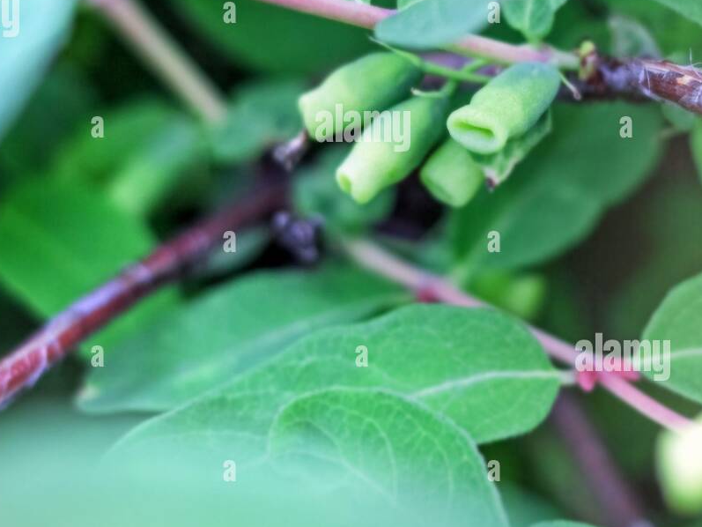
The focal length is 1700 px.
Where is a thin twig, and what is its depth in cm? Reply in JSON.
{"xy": [550, 342], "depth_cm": 13.9}
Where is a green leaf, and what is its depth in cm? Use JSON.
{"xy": [397, 361], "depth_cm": 13.3}
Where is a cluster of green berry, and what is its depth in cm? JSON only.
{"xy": [424, 124], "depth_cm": 12.2}
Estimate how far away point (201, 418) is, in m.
0.13
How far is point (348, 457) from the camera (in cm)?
12.2
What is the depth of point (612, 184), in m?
0.15
